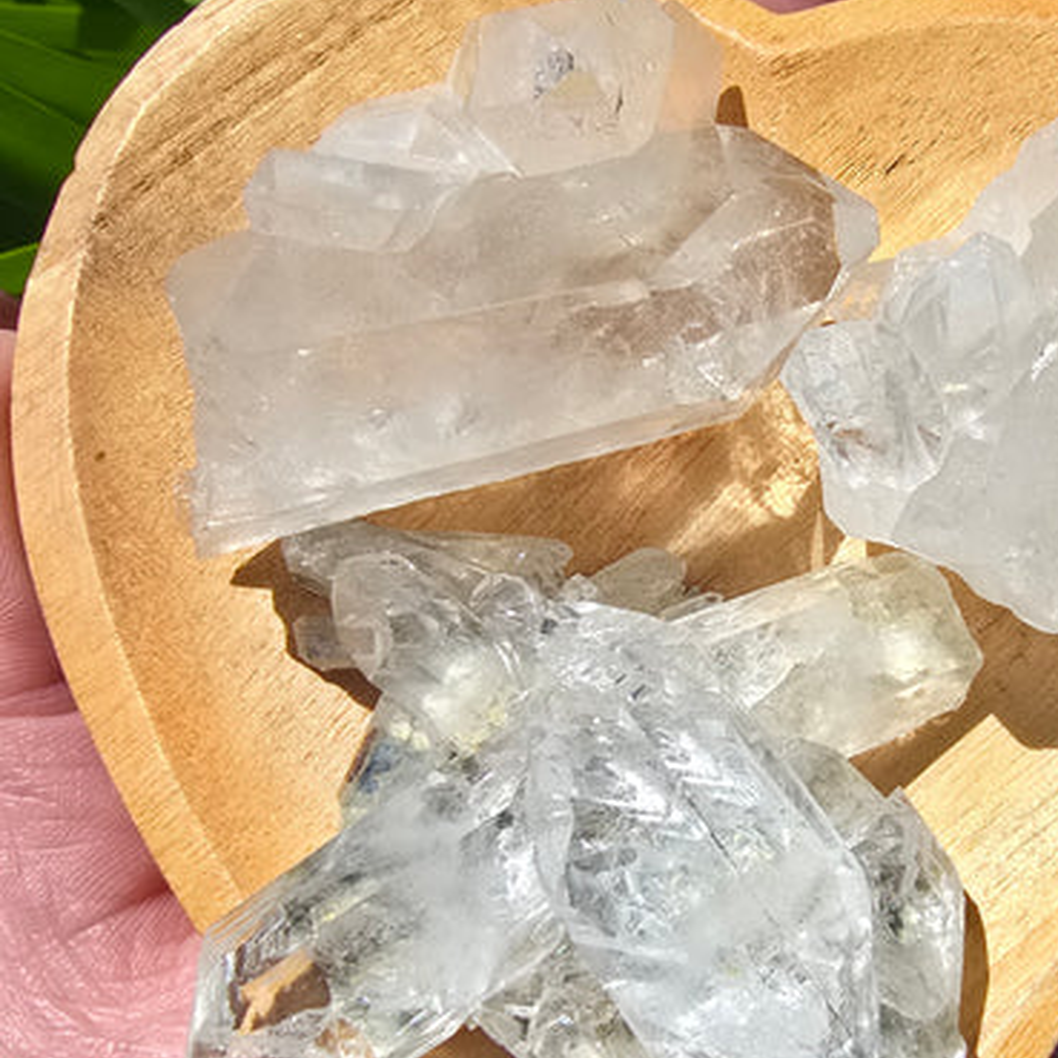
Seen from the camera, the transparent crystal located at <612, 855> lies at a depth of 19.8 cm.
